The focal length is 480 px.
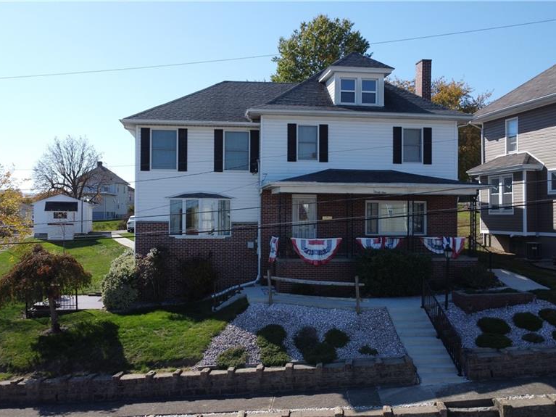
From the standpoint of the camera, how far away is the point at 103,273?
23077 mm

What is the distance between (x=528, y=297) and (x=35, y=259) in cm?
1524

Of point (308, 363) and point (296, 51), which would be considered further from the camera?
point (296, 51)

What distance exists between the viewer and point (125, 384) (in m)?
12.2

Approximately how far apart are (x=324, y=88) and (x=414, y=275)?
949cm

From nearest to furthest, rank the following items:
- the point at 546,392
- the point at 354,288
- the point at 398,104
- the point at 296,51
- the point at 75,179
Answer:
the point at 546,392 → the point at 354,288 → the point at 398,104 → the point at 296,51 → the point at 75,179

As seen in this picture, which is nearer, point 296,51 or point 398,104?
point 398,104

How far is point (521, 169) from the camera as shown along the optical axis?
22738 millimetres

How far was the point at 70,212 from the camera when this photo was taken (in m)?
36.2

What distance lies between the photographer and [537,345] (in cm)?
1280

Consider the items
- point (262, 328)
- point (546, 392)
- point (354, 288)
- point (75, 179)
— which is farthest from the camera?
point (75, 179)

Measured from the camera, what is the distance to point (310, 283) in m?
15.9

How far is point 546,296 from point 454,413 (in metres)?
7.35

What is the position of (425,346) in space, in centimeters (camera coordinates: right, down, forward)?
(399, 372, 1312)

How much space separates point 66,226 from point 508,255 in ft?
92.8

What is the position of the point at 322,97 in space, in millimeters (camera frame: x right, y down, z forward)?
(1912, -4742, 20649)

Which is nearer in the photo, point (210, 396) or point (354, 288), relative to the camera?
point (210, 396)

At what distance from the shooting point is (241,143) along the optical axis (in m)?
20.1

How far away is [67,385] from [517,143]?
22634 millimetres

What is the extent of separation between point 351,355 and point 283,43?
31181 millimetres

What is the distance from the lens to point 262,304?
605 inches

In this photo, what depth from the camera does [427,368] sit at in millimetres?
12357

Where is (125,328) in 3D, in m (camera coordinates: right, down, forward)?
(-4.70, 3.69, 14.72)
